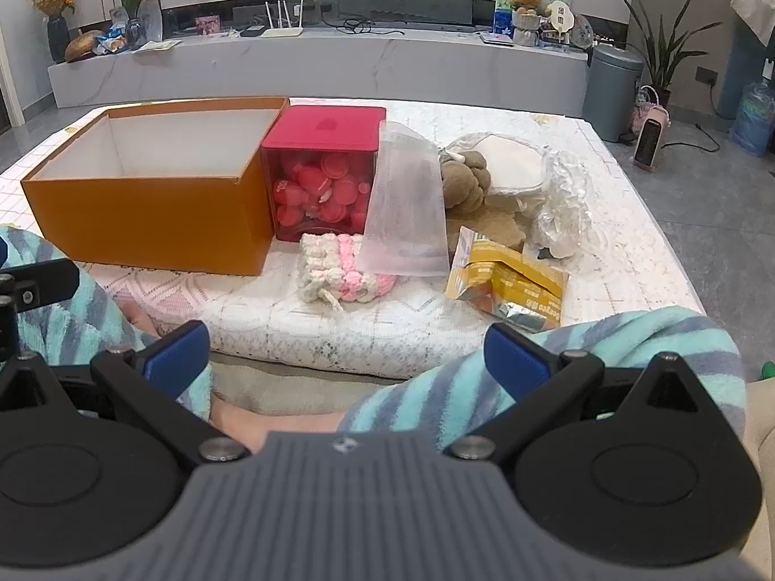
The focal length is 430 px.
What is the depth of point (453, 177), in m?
0.422
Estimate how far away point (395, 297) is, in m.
0.407
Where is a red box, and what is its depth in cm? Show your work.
Pixel: (318, 149)
Endpoints: (265, 173), (374, 173)
Apparent size = 374 - 265 = 109 px
Real size ≈ 11.0 cm
Depth = focal length * real size / apparent size = 430 * 11.0 / 109 = 43.4 cm
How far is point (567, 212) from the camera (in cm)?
39.6
